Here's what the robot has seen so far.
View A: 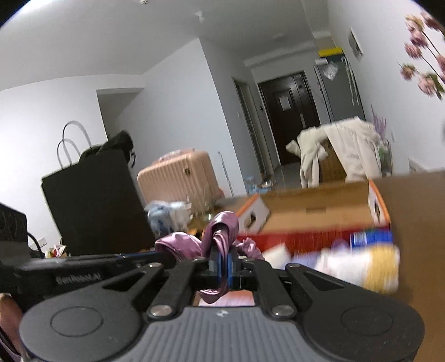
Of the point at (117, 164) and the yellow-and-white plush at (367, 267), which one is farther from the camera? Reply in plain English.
The point at (117, 164) is the farther one.
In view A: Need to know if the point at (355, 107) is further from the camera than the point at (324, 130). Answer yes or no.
Yes.
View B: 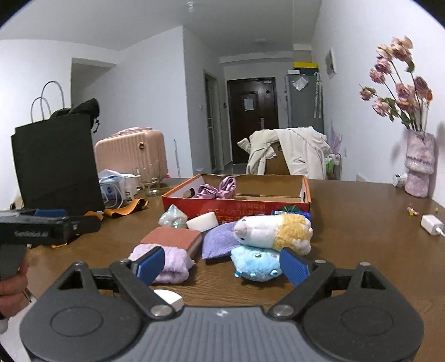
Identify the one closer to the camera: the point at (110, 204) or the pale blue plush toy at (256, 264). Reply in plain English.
Pretty sure it's the pale blue plush toy at (256, 264).
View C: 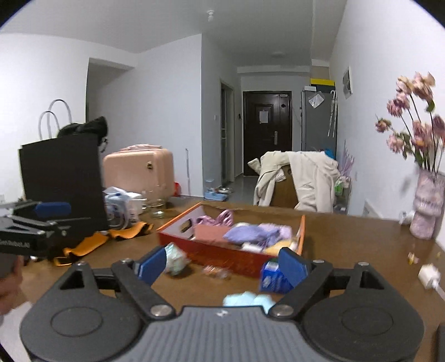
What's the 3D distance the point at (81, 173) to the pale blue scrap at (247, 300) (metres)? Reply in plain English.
Close to 0.55 meters.
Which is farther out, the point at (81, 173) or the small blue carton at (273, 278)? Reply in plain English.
The point at (81, 173) is further away.
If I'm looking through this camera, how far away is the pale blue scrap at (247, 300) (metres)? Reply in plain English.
The camera is 0.31 meters from the pale blue scrap at (247, 300).
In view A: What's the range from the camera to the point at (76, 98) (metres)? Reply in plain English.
Depth: 2.10 meters.
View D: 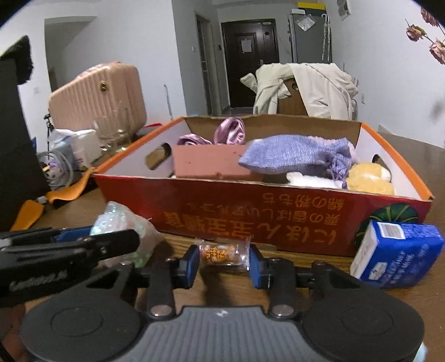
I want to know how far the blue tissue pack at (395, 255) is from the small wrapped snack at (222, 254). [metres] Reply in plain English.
~0.12 meters
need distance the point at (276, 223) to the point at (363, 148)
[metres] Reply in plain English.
I get 0.23 meters.
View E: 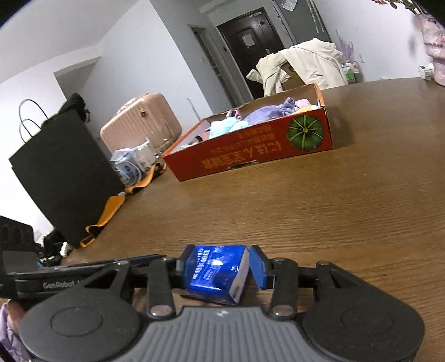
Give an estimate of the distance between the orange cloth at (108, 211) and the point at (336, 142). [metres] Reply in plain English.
Somewhere around 0.57 meters.
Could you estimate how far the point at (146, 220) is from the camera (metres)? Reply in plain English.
That's 0.38 meters.
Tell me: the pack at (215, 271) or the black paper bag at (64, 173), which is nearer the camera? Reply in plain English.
The pack is nearer the lens.
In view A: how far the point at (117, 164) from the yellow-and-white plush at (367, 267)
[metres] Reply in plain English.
Close to 0.59 meters.
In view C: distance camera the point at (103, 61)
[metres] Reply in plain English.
I'd say 2.32 meters.
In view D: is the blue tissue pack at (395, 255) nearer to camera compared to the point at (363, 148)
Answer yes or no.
Yes.
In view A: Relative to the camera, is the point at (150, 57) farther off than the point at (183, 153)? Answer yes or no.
Yes.
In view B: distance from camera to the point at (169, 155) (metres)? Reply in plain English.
It's about 3.12 meters away.
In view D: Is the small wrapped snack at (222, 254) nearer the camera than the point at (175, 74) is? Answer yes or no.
Yes.
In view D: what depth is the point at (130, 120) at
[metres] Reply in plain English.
Estimated at 0.50 meters.
